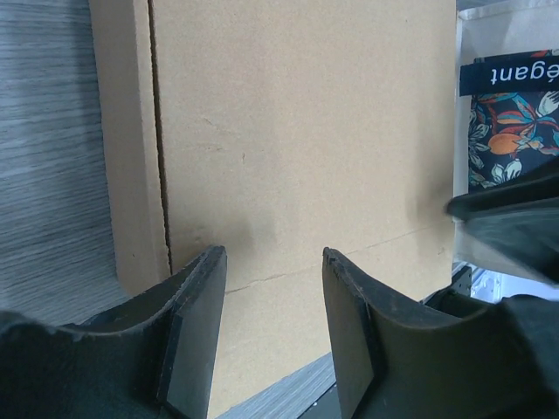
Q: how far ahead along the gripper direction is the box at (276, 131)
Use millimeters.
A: About 54mm.
